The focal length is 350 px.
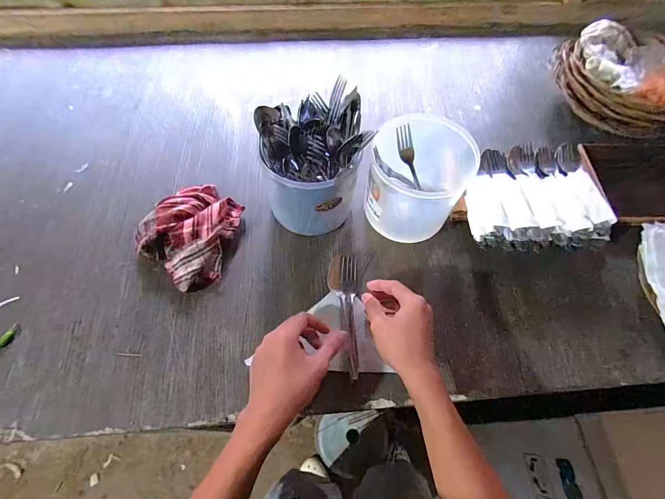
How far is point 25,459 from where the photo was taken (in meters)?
1.24

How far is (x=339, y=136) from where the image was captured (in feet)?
1.51

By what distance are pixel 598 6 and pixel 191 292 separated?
1.08 metres

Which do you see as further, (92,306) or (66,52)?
(66,52)

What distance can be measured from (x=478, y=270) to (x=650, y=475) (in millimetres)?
408

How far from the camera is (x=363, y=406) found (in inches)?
17.75

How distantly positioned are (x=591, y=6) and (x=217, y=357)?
108.1 centimetres

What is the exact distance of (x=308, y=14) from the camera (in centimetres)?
77.9

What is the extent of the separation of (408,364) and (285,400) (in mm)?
139

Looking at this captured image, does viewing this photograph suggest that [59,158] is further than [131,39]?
No

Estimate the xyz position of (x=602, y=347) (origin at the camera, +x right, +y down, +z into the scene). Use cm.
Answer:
(37.9, 13.7, 48.7)

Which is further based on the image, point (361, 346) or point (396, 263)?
point (396, 263)

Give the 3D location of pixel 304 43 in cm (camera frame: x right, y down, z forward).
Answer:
(-6.3, -46.6, 78.6)

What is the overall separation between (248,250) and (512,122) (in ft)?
1.86

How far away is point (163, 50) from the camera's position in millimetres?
776

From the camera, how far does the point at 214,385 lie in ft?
1.47

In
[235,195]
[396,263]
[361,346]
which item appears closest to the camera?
[361,346]

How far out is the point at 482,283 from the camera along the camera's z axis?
1.717 ft

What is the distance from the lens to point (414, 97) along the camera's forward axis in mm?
707

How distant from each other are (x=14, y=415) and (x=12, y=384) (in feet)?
0.13

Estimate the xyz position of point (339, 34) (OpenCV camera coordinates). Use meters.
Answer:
(0.016, -0.497, 0.803)

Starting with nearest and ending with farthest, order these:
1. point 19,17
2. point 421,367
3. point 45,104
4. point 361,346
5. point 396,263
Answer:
point 421,367
point 361,346
point 396,263
point 45,104
point 19,17

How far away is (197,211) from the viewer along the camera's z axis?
1.741 feet
